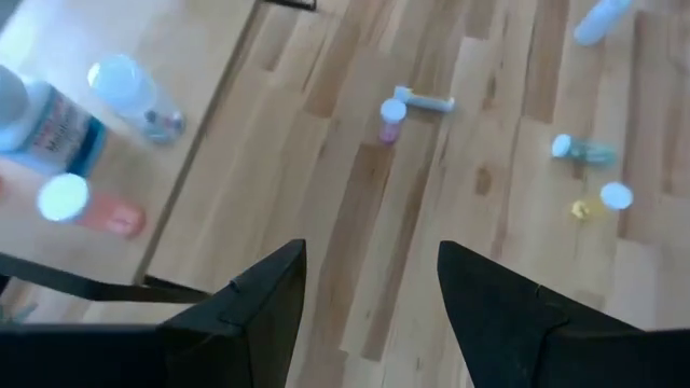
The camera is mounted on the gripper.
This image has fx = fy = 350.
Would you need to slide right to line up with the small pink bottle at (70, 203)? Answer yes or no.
no
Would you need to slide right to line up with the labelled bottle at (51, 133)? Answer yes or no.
no
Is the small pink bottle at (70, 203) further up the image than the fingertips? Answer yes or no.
yes
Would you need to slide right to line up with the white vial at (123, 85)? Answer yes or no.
no
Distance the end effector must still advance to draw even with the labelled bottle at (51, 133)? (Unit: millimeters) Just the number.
116
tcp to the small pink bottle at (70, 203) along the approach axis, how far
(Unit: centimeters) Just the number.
7.5
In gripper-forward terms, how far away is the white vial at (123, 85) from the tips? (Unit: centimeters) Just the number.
12.4
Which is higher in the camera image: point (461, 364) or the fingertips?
the fingertips
